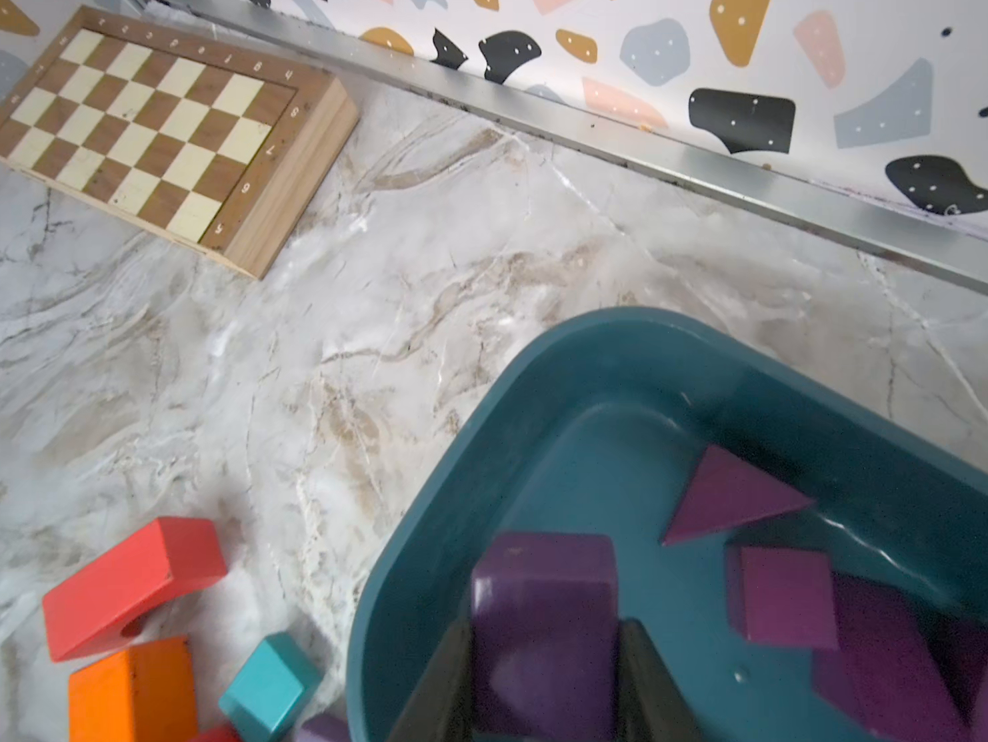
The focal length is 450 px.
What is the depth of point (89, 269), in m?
0.293
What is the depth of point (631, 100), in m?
0.269
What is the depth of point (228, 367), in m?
0.254
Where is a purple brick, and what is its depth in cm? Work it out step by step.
Position in the image: (541, 614)
Opposite edges: (470, 636), (617, 640)
Size in the image = sqrt((617 - 470)^2 + (640 - 636)^2) = 147 px
Actual size: about 2.9 cm
Depth = focal length * actual size / size in the image = 450 * 2.9 / 147 = 8.9 cm
